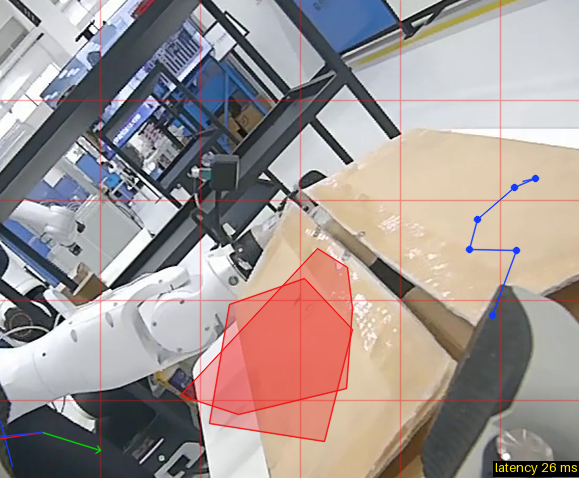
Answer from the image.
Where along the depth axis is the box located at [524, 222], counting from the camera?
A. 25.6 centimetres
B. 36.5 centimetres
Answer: A
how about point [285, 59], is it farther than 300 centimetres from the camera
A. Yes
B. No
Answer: A
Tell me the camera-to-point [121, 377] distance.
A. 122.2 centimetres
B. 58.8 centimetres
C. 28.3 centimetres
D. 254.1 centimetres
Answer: B
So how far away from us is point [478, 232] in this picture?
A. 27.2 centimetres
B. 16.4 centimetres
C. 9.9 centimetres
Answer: A
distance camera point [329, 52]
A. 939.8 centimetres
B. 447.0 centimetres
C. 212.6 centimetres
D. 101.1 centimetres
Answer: D
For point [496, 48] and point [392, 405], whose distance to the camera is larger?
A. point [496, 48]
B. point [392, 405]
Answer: A
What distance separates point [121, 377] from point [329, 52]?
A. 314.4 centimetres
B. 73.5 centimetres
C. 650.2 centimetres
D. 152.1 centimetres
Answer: B
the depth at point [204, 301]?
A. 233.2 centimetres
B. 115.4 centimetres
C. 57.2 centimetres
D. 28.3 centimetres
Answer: C
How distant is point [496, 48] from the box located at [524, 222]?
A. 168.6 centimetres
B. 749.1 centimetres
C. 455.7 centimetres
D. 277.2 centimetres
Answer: D
